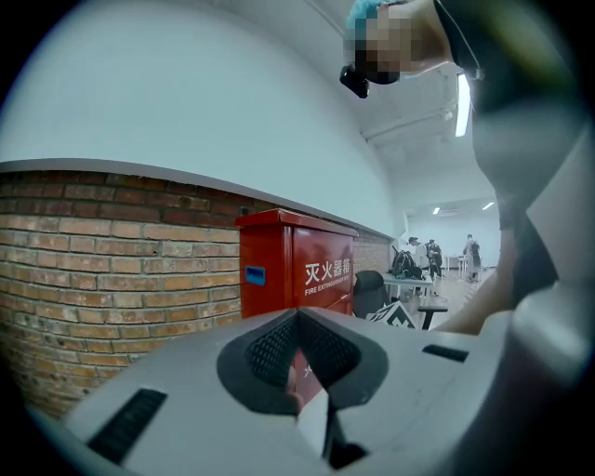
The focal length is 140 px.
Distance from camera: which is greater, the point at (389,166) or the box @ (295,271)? the point at (389,166)
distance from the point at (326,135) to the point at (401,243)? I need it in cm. About 324cm, straight-line.
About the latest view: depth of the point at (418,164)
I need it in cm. 230cm or so.
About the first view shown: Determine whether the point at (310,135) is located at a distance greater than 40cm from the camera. Yep.
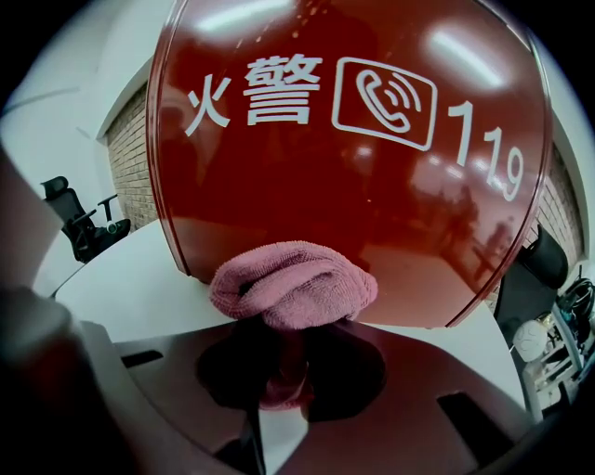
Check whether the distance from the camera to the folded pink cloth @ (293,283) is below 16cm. Yep.
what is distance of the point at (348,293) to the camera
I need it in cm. Maybe 8cm.
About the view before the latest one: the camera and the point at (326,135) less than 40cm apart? Nope.
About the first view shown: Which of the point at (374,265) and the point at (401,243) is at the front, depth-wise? I'd say the point at (374,265).
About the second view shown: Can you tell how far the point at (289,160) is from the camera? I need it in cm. Somewhere near 6cm.
